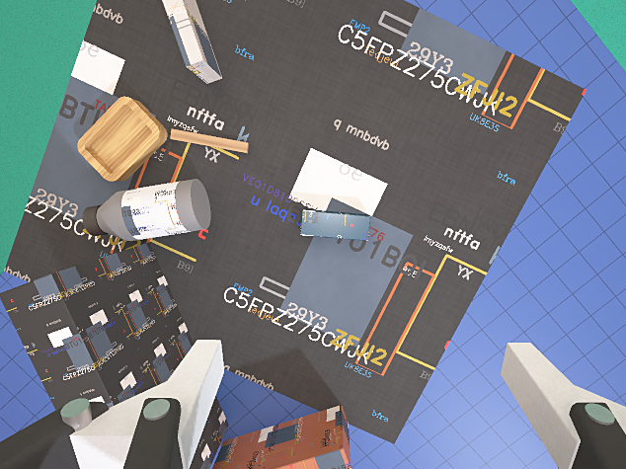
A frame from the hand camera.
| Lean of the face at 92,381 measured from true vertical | 90 degrees |
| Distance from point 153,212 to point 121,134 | 100 mm |
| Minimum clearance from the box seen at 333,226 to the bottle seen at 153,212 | 94 mm |
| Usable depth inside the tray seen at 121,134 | 11 mm |
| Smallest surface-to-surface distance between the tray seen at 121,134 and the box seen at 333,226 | 159 mm |
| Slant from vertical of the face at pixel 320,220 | 90 degrees |
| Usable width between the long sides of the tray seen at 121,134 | 38 mm |
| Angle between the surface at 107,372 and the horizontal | 90 degrees |
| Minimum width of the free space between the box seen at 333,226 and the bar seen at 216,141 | 81 mm |
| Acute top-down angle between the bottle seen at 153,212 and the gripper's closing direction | 9 degrees |
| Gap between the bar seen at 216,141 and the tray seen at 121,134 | 6 mm |
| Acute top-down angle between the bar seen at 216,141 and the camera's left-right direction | 10 degrees |
